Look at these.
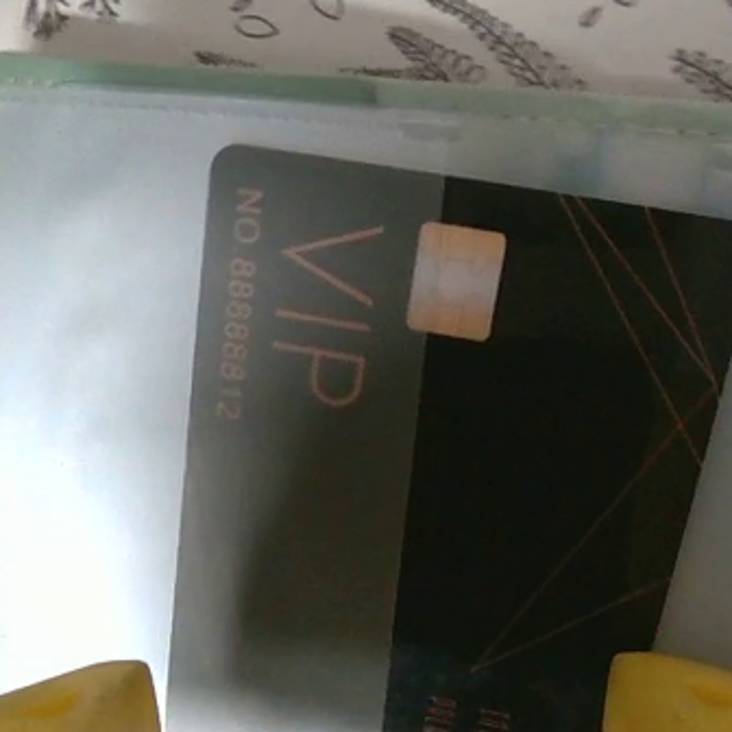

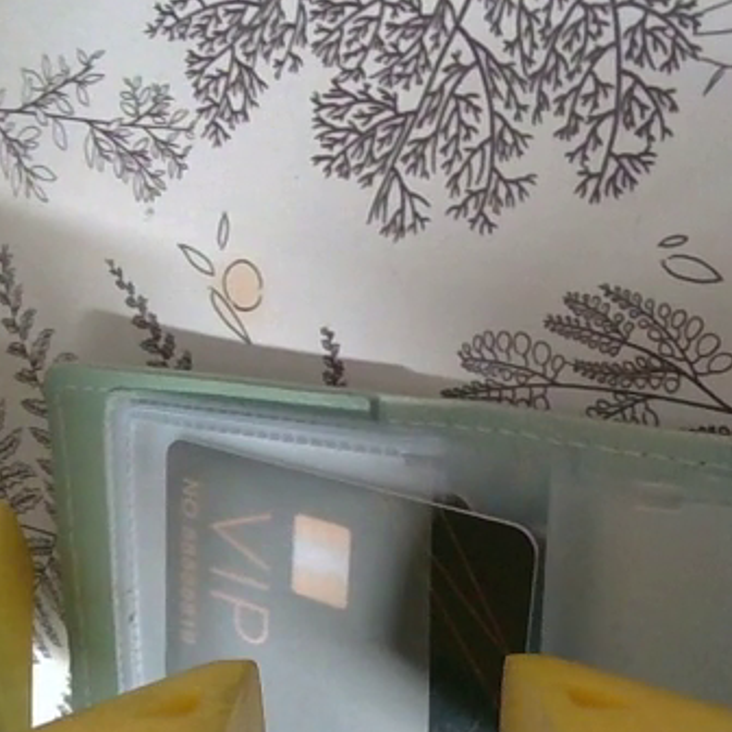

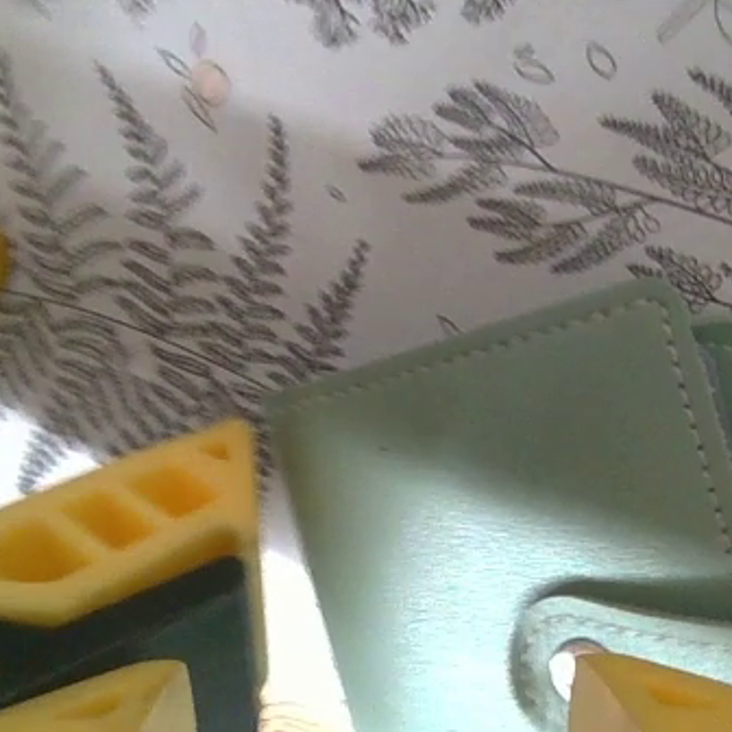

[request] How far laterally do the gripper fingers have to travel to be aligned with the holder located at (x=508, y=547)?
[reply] 1.9 cm right
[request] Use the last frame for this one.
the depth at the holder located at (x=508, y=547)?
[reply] 12.3 cm
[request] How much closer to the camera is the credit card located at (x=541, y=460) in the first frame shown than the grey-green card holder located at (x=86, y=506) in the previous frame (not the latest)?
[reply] 4.5 cm
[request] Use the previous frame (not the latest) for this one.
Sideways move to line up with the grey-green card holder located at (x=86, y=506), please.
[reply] 4.7 cm left
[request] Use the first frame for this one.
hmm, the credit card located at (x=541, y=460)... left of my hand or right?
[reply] Right
